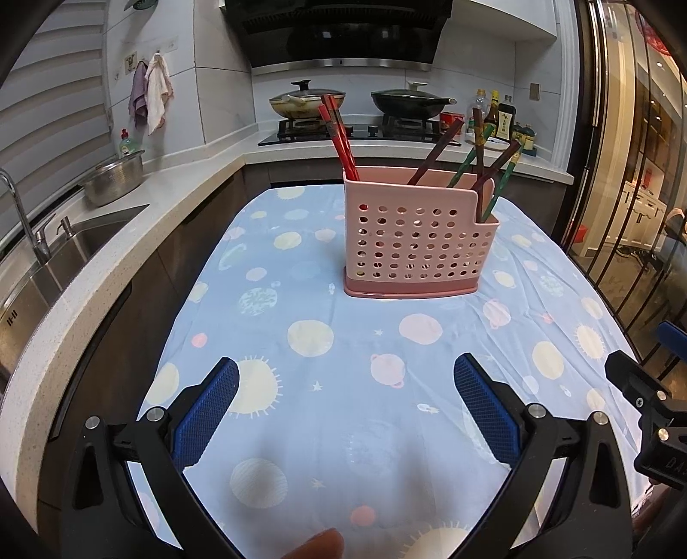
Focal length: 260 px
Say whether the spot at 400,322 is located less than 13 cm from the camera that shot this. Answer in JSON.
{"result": false}
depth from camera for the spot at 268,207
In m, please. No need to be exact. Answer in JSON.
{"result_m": 0.53}
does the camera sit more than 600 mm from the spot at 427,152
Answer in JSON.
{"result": true}
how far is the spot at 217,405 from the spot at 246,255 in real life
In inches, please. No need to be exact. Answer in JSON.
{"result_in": 13}
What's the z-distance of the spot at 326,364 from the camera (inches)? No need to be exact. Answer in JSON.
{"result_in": 10}
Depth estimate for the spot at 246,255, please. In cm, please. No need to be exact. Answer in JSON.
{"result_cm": 40}
